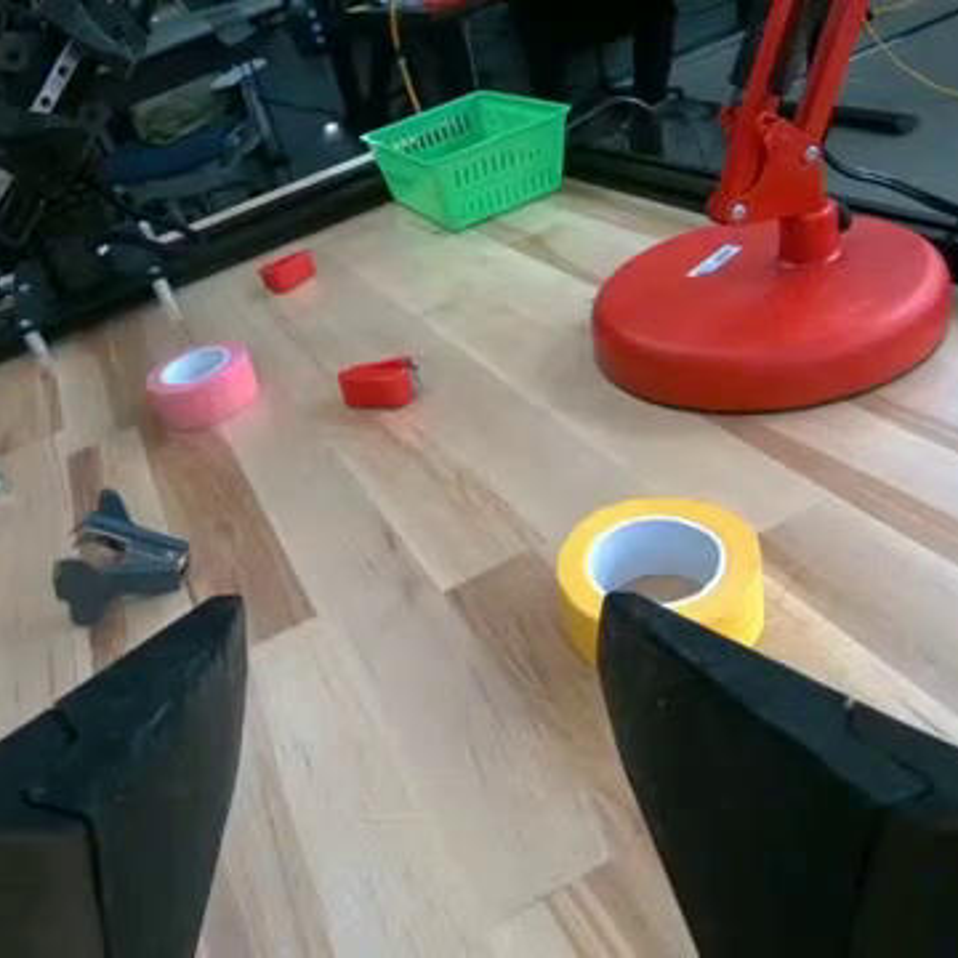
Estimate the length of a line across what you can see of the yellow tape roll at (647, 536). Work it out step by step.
True span ≈ 5.8 cm
Opposite edges: (558, 588), (759, 564)
Apparent span = √((759 − 558)² + (588 − 564)²) = 202 px
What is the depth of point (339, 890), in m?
0.234
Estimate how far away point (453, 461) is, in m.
0.387
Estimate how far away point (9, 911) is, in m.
0.047
